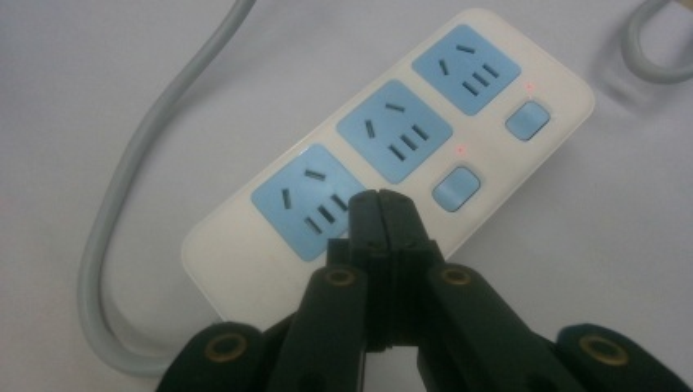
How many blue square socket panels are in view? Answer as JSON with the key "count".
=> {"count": 3}
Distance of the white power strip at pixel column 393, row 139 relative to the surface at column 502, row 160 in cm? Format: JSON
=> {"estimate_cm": 4.3}
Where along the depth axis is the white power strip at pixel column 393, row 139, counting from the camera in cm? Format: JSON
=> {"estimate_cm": 13.8}
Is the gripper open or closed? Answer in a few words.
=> It is closed.
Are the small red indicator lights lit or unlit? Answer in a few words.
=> They are lit.
